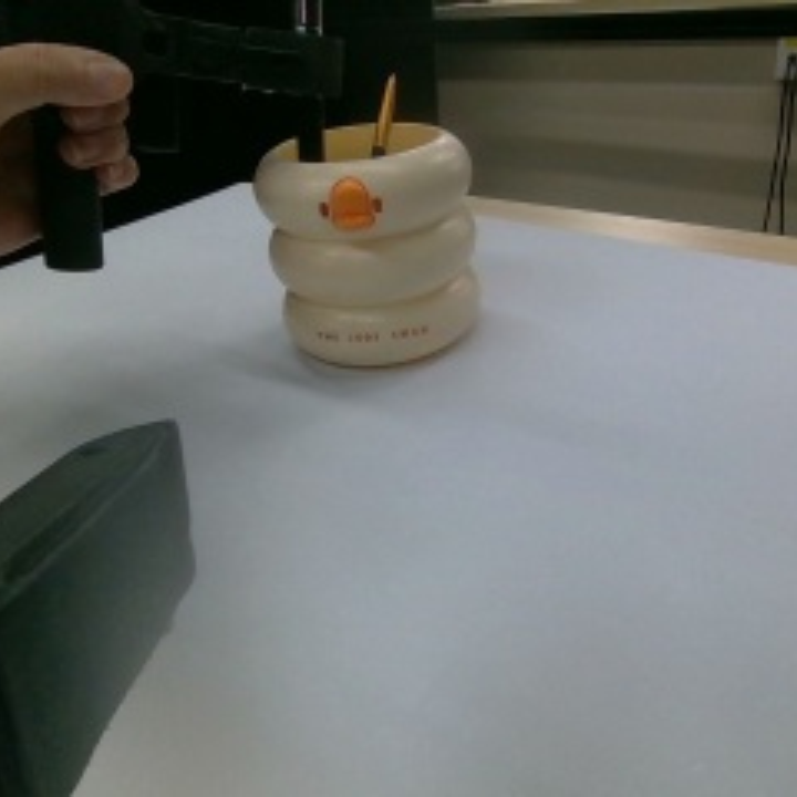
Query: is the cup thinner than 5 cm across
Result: No.
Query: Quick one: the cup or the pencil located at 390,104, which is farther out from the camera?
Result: pencil
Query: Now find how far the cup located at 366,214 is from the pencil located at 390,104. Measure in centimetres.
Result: 9.6
